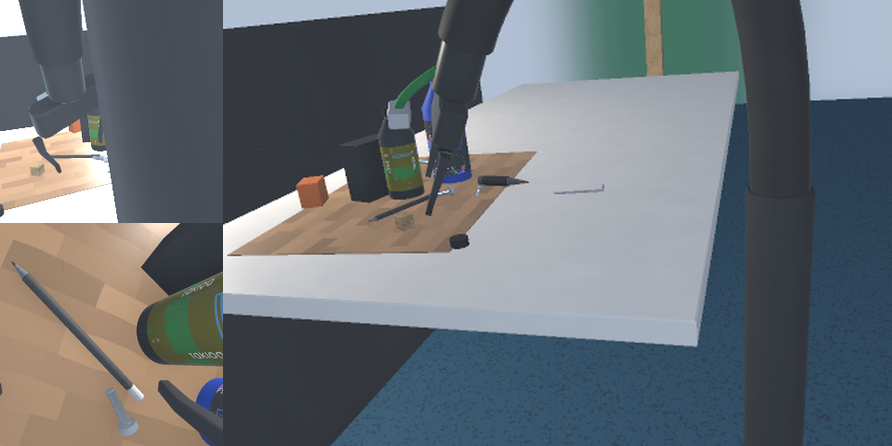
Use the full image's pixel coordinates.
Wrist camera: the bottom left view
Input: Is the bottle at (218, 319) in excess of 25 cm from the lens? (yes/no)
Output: no
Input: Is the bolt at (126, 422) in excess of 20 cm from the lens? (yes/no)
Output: no
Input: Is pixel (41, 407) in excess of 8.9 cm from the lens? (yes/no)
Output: yes
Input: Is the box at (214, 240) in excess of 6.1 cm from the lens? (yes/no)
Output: yes
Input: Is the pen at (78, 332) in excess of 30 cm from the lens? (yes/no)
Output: no
